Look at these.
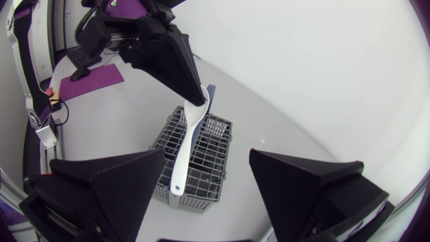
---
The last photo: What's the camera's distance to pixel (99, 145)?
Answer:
360 millimetres.
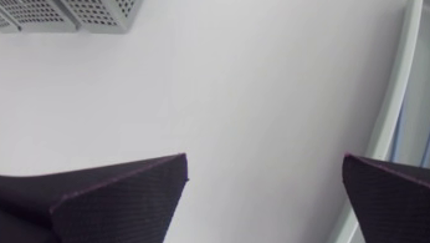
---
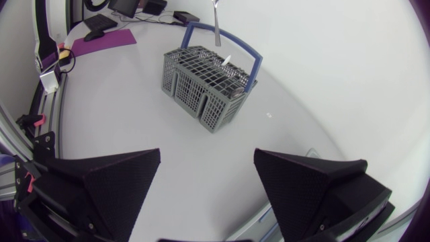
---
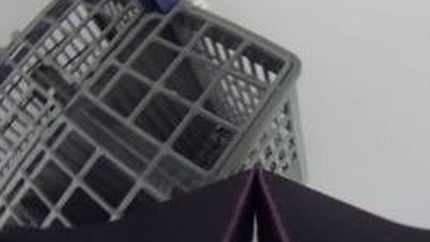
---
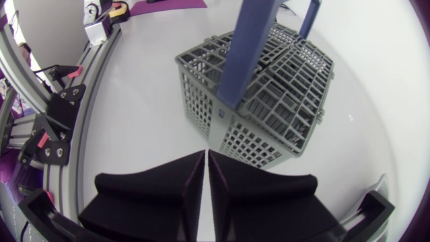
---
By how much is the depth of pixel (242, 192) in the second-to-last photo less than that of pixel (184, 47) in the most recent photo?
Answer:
258 millimetres.
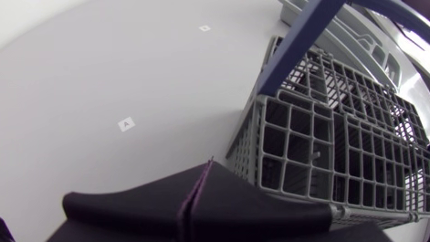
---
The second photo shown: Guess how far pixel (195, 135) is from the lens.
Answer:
223 millimetres.
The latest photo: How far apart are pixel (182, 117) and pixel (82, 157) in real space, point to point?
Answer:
135 millimetres.
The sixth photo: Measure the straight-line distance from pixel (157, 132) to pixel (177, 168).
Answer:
50 millimetres.
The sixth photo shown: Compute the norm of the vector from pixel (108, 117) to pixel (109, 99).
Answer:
29 millimetres.
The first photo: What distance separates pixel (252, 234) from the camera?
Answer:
272 millimetres.
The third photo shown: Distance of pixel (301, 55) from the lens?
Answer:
574 millimetres.
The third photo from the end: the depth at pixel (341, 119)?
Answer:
240 millimetres.
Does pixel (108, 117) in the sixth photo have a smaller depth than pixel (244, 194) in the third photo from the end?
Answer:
No.
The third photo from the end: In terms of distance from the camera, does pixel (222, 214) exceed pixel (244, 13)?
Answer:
No.
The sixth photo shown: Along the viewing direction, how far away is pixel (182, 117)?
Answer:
256 millimetres.
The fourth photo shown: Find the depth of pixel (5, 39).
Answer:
385 millimetres.
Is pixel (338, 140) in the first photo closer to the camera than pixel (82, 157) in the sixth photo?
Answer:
No.
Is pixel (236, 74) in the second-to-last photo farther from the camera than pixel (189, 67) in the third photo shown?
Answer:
No.
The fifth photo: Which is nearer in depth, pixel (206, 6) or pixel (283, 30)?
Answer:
Pixel (283, 30).
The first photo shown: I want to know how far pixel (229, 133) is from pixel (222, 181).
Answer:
126 millimetres.
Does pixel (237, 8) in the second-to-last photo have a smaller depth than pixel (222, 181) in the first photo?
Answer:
No.
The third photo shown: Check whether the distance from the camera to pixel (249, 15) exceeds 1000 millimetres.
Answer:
No.
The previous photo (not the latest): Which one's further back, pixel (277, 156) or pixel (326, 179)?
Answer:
Pixel (326, 179).
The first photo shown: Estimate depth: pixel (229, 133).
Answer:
353 millimetres.
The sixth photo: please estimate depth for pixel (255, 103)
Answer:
133 millimetres.
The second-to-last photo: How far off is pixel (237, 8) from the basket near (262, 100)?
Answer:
635 millimetres.
